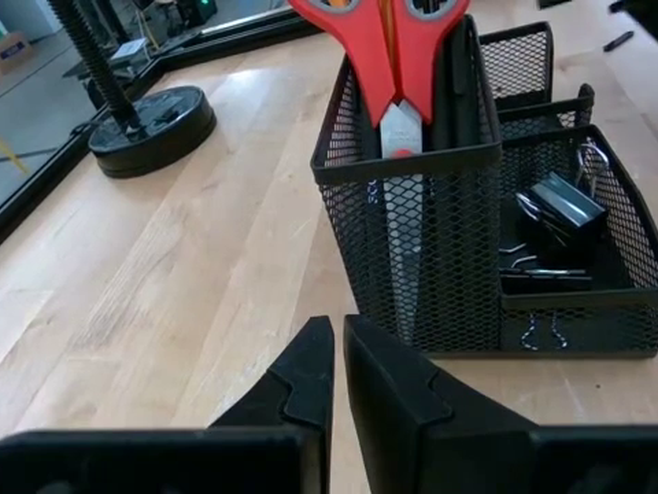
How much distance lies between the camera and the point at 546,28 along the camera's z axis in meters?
0.278

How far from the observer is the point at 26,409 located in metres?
0.222

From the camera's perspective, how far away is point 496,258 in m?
0.154

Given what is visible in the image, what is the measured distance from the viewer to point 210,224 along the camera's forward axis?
12.14 inches

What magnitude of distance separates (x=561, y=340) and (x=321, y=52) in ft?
1.408

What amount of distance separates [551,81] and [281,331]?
0.233 m

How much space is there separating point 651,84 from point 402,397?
0.320 metres

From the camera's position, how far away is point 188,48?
1.987 feet

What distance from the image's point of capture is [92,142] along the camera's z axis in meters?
0.407

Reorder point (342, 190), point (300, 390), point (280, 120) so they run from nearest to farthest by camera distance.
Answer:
1. point (300, 390)
2. point (342, 190)
3. point (280, 120)

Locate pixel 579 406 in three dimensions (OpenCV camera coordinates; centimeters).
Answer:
(8.7, 5.6, 16.2)

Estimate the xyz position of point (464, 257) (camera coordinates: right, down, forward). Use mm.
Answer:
(45, 4, 155)

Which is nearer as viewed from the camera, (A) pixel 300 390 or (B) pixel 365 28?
(A) pixel 300 390

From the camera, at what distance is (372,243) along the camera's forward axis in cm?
16.1

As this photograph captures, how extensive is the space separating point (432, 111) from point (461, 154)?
2.06 inches

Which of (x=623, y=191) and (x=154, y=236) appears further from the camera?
(x=154, y=236)

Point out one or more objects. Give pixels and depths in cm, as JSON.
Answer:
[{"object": "red-handled scissors", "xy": [399, 40], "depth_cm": 17.1}]

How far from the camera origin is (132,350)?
0.774 ft
